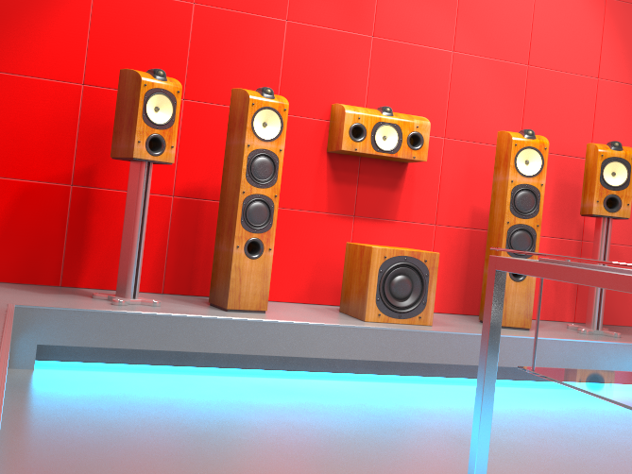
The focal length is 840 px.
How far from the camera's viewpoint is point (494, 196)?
4.50 m

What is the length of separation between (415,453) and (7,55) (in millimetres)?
2706

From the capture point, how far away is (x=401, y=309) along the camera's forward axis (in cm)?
407

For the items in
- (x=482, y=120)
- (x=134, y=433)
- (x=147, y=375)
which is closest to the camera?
(x=134, y=433)

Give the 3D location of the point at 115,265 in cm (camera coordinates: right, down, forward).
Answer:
(-100, 14, 420)

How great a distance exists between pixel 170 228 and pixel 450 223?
1598 mm

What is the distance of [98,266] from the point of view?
418cm

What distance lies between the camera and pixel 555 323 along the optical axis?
4.94m

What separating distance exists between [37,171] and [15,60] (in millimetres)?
539

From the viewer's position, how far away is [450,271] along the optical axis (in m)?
4.82

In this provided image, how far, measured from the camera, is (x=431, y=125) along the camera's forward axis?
4.73 metres

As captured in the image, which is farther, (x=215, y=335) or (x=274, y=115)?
(x=274, y=115)

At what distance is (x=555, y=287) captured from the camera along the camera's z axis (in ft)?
16.6

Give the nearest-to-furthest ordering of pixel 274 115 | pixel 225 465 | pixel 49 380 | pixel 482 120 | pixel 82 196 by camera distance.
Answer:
pixel 225 465
pixel 49 380
pixel 274 115
pixel 82 196
pixel 482 120

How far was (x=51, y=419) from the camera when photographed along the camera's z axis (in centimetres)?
265

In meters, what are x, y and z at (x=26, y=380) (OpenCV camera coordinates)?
(-1.07, 0.53, 3.14)

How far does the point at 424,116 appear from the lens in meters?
4.71

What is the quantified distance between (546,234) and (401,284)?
1.39m

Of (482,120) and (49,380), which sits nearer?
(49,380)

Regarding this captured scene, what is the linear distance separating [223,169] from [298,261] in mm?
768

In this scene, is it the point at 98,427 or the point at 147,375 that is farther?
the point at 147,375

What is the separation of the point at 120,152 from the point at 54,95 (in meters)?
0.61

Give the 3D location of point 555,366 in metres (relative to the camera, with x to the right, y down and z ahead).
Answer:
(1.18, 0.64, 4.14)
